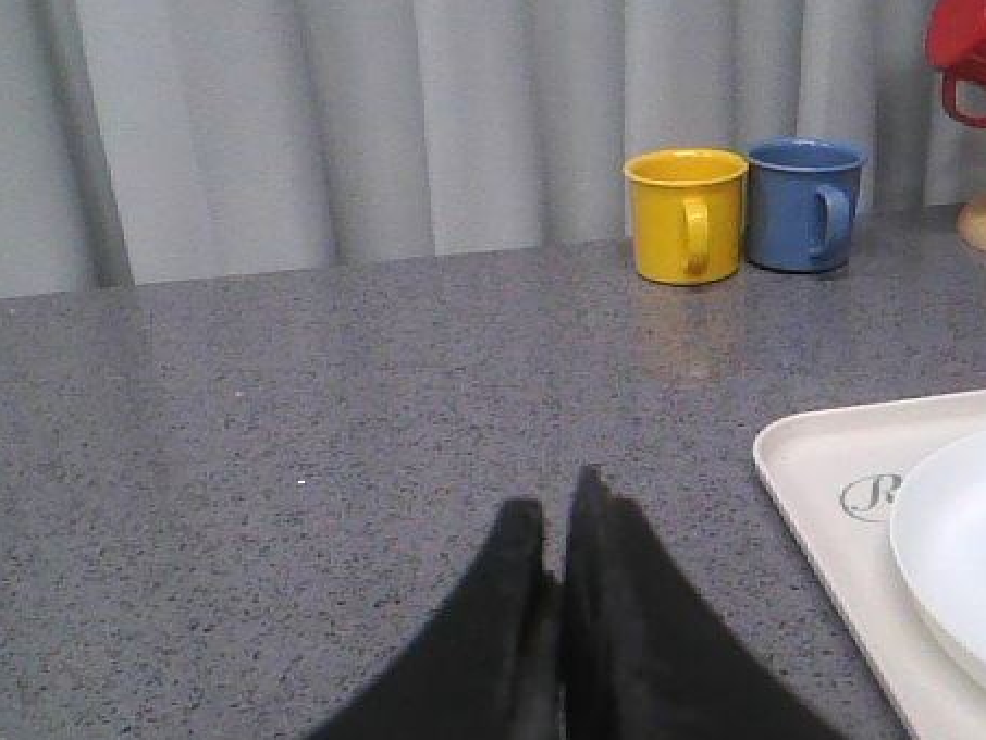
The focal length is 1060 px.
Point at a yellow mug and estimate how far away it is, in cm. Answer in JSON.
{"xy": [686, 192], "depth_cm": 62.7}
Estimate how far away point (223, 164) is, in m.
0.684
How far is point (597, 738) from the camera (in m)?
0.087
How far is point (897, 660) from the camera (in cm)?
34.8
